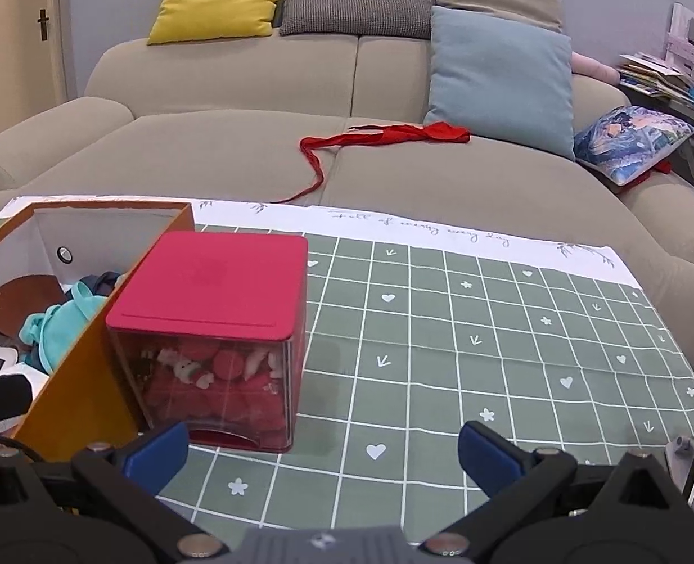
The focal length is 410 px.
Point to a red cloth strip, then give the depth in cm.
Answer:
(377, 139), 85.8 cm

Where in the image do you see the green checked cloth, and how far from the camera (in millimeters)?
(472, 339), 408 millimeters

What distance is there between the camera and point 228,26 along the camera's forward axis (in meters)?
1.114

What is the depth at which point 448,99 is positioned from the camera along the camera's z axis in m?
1.025

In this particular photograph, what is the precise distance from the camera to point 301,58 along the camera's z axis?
115.2 cm

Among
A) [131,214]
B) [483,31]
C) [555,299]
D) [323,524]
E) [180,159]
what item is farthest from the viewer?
[483,31]

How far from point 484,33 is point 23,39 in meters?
2.798

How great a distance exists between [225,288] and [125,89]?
52.84 inches

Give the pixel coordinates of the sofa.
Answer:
[230,148]

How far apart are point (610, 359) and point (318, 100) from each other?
107.0 centimetres

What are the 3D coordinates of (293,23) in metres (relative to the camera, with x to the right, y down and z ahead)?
(-0.152, -0.811, 1.133)

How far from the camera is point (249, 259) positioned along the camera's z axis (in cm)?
28.6

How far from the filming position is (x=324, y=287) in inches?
18.21

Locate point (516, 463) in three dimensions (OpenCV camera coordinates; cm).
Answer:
(4.2, 4.3, 9.1)

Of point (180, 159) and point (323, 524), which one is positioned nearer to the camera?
point (323, 524)

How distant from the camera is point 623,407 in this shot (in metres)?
0.339

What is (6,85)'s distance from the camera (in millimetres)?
1800

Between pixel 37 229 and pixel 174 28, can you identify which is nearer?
pixel 37 229

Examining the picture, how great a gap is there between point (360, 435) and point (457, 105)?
0.964 meters

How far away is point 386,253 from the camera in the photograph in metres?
0.531
